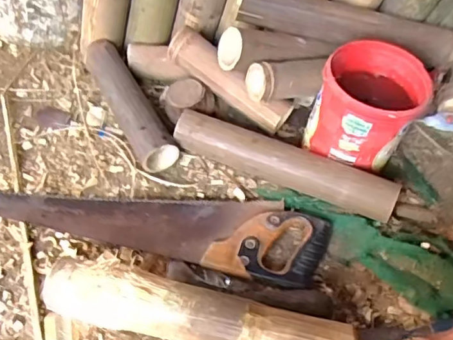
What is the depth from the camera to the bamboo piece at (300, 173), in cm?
74.4
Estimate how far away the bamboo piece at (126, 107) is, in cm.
81.4
